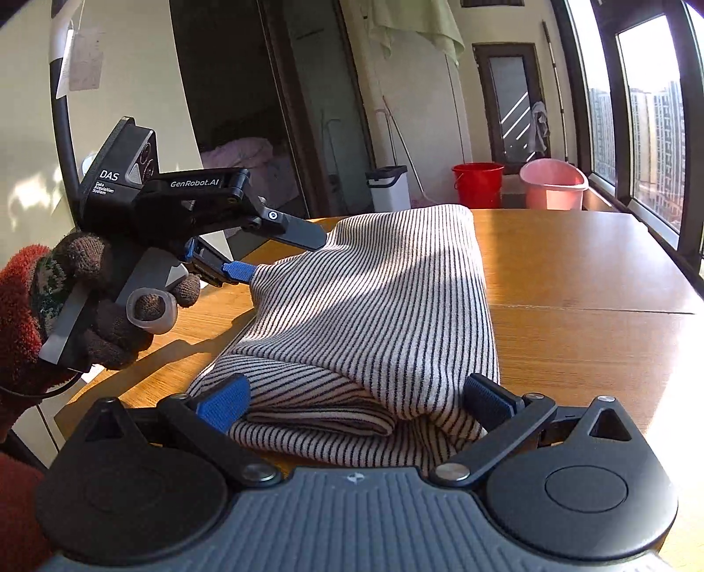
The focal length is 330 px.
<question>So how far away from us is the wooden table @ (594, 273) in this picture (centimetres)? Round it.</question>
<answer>26 cm</answer>
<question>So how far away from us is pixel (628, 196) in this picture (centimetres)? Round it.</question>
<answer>119 cm</answer>
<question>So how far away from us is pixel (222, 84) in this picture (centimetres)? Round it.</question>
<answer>143 cm</answer>
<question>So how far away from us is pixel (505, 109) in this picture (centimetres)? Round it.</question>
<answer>182 cm</answer>
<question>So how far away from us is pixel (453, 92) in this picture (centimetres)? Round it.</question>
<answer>184 cm</answer>
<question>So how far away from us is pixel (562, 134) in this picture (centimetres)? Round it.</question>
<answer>170 cm</answer>
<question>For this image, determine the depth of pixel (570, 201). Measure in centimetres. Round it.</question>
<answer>145 cm</answer>
